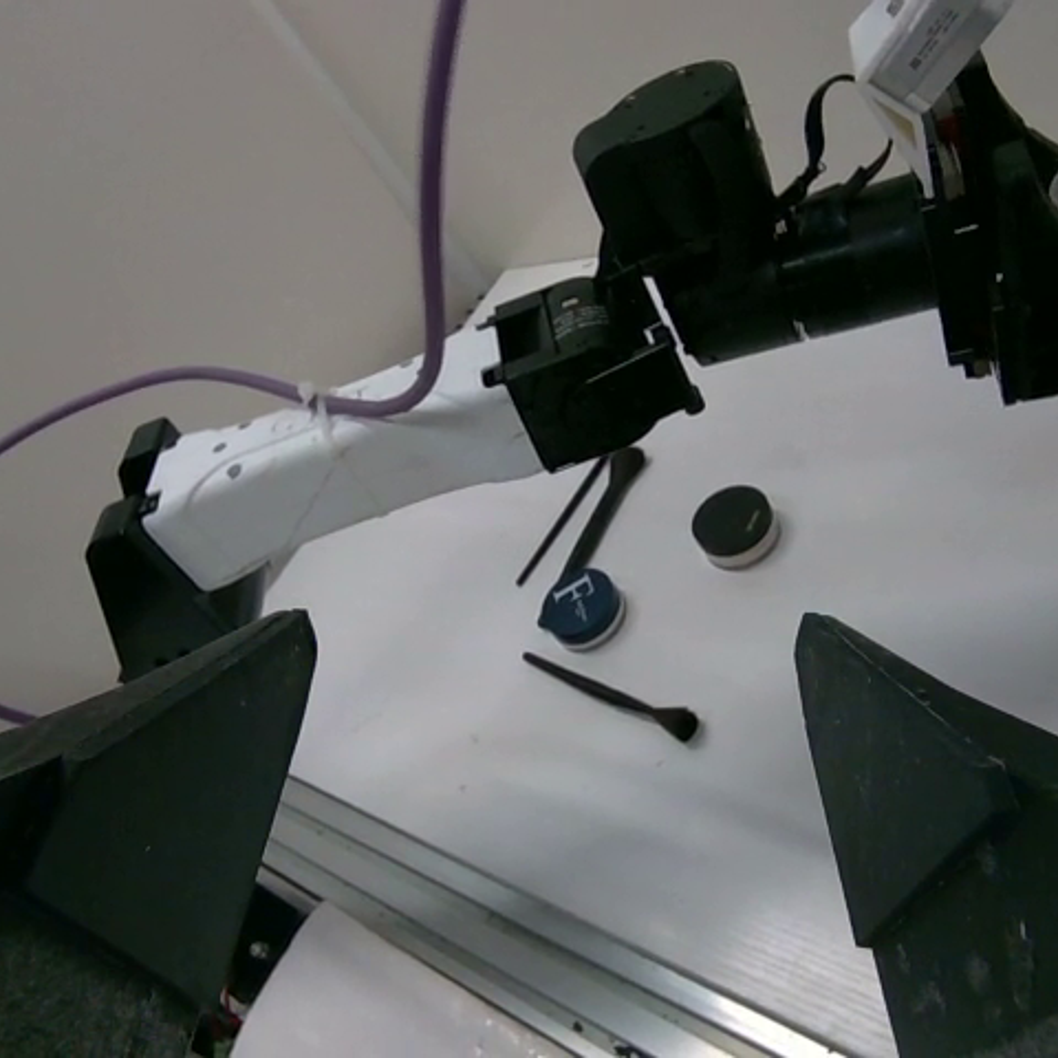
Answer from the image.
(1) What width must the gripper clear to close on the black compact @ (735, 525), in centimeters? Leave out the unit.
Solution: 6.0
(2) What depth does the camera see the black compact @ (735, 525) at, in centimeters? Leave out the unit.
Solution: 64.8
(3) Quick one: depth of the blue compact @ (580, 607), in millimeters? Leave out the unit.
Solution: 671
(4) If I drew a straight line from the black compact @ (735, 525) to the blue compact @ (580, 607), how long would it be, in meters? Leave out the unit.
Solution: 0.133
